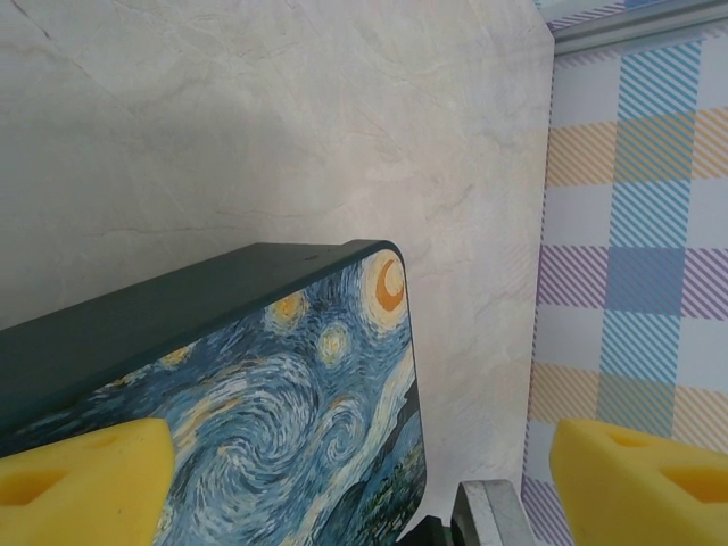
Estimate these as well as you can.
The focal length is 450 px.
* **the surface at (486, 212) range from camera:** 443 mm
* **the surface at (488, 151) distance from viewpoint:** 438 mm
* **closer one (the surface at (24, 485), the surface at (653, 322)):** the surface at (24, 485)
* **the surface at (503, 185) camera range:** 477 mm
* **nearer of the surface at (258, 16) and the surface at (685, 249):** the surface at (258, 16)
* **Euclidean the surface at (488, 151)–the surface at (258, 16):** 290 mm
